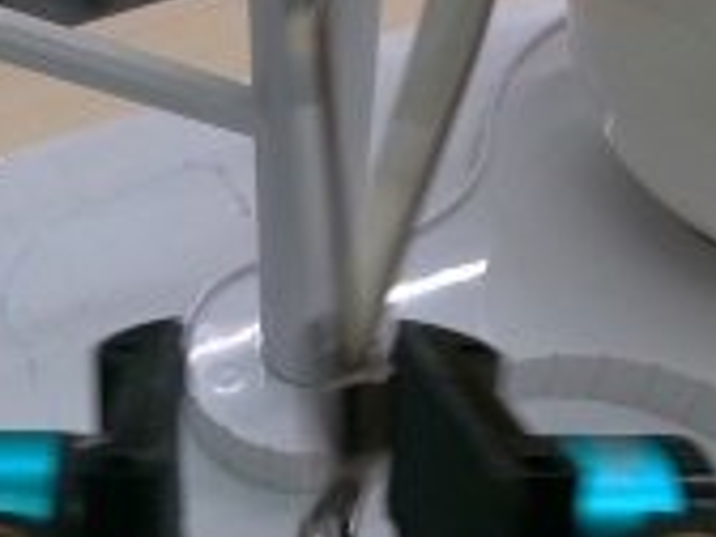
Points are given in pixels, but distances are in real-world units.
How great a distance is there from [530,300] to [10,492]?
0.162m

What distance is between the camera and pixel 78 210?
0.823 feet

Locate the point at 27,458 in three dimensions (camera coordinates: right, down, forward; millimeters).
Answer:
(-30, 17, 80)

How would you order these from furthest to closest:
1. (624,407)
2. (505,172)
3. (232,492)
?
(505,172) → (624,407) → (232,492)

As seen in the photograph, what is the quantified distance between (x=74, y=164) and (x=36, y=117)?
0.148 ft

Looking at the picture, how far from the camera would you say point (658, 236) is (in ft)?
0.784

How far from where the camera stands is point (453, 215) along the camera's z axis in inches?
9.47

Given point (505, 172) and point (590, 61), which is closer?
point (590, 61)

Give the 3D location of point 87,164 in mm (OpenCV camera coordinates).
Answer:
(-79, -30, 263)

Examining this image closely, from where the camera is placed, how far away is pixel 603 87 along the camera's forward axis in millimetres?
213

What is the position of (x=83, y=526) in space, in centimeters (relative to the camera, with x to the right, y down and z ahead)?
(-2.4, 2.2, 7.6)

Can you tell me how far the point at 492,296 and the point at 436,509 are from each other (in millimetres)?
135

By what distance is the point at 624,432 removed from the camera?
0.215 metres

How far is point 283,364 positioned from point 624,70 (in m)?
0.091

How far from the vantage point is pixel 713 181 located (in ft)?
0.657

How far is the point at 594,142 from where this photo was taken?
0.857 ft

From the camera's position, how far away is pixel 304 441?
194 mm

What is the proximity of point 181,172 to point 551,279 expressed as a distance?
0.106 meters

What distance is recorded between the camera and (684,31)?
0.186 meters

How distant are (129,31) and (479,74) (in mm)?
136

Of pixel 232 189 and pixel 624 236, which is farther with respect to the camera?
pixel 232 189

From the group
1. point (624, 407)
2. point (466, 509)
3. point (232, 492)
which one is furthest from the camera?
point (624, 407)

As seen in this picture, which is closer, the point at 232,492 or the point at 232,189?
the point at 232,492
